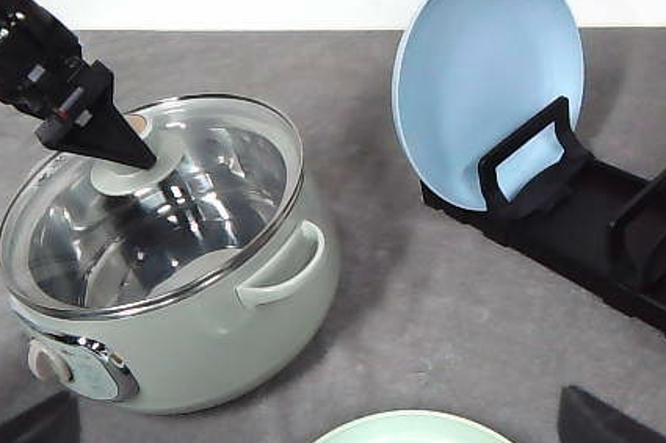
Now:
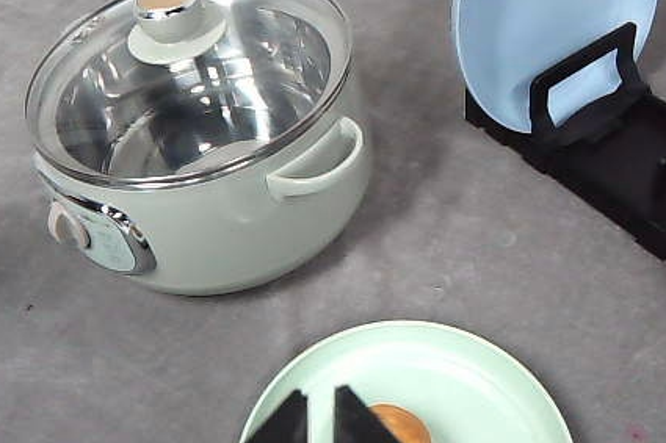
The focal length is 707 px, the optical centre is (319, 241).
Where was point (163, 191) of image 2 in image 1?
[139, 316]
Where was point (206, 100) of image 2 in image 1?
[173, 219]
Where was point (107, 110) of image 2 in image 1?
[76, 242]
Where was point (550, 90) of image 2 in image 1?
[498, 167]
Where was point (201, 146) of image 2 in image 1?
[174, 262]
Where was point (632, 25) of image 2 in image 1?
[564, 99]
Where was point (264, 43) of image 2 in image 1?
[220, 158]
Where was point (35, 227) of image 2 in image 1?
[18, 365]
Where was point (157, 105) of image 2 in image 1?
[126, 230]
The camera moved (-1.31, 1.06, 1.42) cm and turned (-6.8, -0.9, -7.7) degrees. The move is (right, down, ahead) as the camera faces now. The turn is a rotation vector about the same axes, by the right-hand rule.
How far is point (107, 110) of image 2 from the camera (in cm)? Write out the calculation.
Match in image 1: (76, 242)
Lens distortion: small
Without the rotation = (76, 242) rotated by (6.8, 0.9, 7.7) degrees = (94, 126)
Parallax in y = 126 - 110 = 16 px
Pixels from centre = 126 - 241 = -115 px
Depth = (focal length * move down - pixels from centre * move ahead) / parallax = (707 * 1.06 - (-115) * 1.42) / 16 = (749.42 - (-163.3)) / 16 = 912.72 / 16 = 57.0 cm
